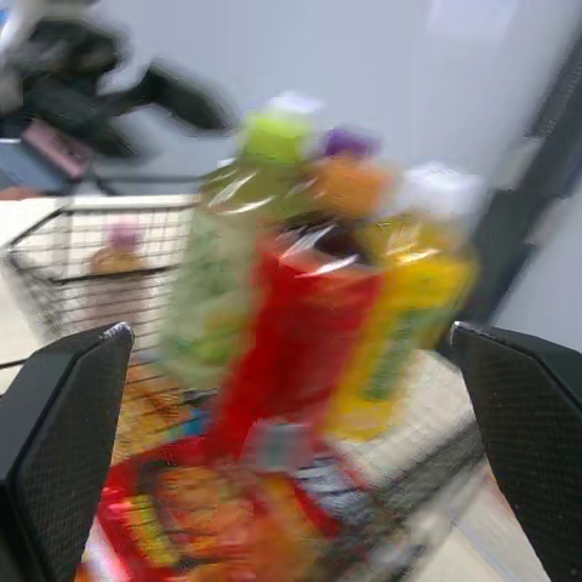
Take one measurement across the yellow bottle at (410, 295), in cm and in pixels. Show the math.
Real size ~ 14.2 cm
Endpoints: (386, 428), (434, 165)
Size in the image = sqrt((434 - 386)**2 + (428 - 165)**2) = 267 px
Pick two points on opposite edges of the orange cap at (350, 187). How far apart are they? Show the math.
Real size ~ 2.8 cm
Endpoints: (315, 176), (381, 198)
Size in the image = sqrt((381 - 315)**2 + (198 - 176)**2) = 70 px
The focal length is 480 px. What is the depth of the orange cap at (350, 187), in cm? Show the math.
Depth = focal length * real size / size in the image = 480 * 2.8 / 70 = 19.2 cm
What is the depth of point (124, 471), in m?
0.29
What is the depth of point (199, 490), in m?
0.30
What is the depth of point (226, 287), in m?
0.24
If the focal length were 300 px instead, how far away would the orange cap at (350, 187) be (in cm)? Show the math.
Depth = focal length * real size / size in the image = 300 * 2.8 / 70 = 12.0 cm
